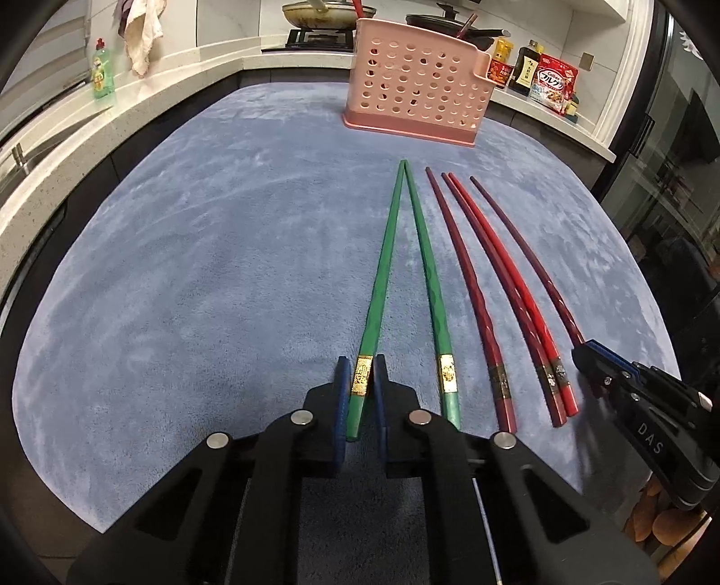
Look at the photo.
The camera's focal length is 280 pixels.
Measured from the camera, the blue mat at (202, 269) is 14.4 cm away.
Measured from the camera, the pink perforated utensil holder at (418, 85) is 25.0 cm away.
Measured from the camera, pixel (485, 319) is 14.9 cm away.
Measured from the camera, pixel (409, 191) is 21.9 cm away.
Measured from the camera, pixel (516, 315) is 16.0 cm away.
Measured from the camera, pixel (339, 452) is 6.8 cm away.
